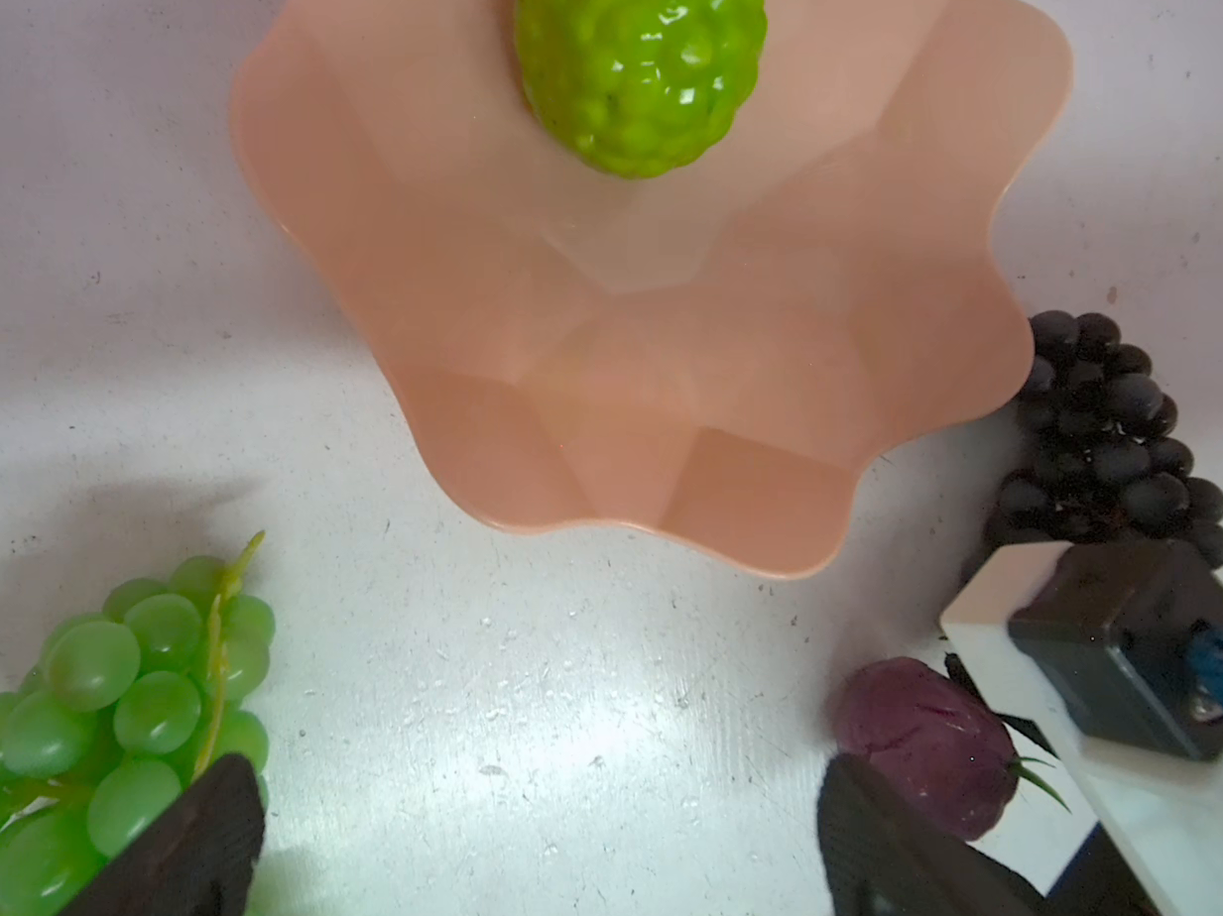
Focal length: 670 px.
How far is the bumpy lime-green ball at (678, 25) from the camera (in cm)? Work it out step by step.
Physical span: about 6.8 cm
Edges: (516, 25), (766, 25)
Apparent span = 766 - 516 = 250 px
Distance from the camera = focal length * physical span / apparent span = 670 * 6.8 / 250 = 18.2 cm
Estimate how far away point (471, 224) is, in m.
0.217
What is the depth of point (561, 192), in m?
0.235
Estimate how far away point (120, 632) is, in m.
0.158
